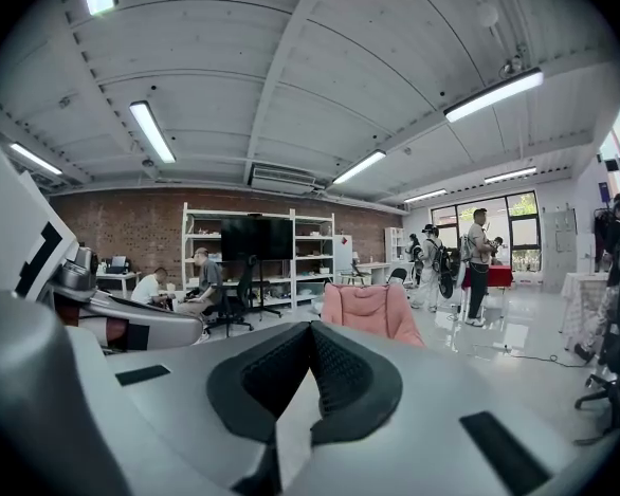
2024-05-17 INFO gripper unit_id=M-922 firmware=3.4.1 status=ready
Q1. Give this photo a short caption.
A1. Gripper's view of a busy workshop

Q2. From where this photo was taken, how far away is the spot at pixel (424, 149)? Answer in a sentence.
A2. Seen from the camera, the spot at pixel (424, 149) lies at a depth of 2.12 metres.

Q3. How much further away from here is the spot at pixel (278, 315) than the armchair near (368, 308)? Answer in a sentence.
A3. Measured from the camera, the spot at pixel (278, 315) sits behind the armchair near (368, 308) by 1.43 metres.

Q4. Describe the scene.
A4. A wide-angle view shows a bright workshop-like room with a white ceiling, strip lights and a brick wall at the back. Two people sit on the left near white shelves and a dark screen, while others stand on the right by large windows. A pink chair is in the middle, behind the dark gripper jaws in the foreground.

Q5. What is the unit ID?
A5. M-922

